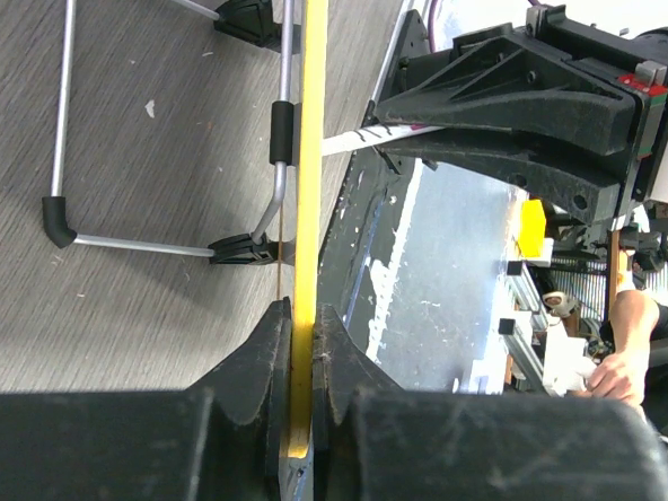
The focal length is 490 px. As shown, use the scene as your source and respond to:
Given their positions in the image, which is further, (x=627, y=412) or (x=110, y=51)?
(x=110, y=51)

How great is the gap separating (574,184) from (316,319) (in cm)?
16.1

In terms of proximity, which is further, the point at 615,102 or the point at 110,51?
the point at 110,51

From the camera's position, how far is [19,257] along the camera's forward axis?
0.22 metres

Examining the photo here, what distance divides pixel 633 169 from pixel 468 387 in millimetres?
583

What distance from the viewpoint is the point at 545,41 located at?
257 mm

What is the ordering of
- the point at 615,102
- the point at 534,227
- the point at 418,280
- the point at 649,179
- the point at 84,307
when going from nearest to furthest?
the point at 615,102, the point at 649,179, the point at 84,307, the point at 418,280, the point at 534,227

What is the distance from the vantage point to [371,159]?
19.69 inches

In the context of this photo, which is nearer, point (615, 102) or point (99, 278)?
point (615, 102)

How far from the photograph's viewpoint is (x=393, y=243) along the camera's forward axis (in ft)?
1.75

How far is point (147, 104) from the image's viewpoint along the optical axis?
0.922 feet

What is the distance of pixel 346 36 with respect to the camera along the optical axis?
0.47m

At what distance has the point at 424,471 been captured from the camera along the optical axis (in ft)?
0.10

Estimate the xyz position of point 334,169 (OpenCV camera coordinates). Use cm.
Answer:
(0.0, -7.3, 44.6)

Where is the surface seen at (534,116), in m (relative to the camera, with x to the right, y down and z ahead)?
(0.090, -0.061, 0.226)

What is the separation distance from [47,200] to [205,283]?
113mm

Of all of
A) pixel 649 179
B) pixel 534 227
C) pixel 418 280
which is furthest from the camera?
pixel 534 227

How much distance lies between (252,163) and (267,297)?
3.96 inches

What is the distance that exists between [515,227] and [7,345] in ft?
2.95

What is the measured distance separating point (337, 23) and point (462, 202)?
35.0cm

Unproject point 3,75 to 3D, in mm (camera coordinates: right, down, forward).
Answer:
(-154, -82, 216)

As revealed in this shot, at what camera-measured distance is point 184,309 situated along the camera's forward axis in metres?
0.30

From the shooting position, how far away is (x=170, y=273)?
294 mm
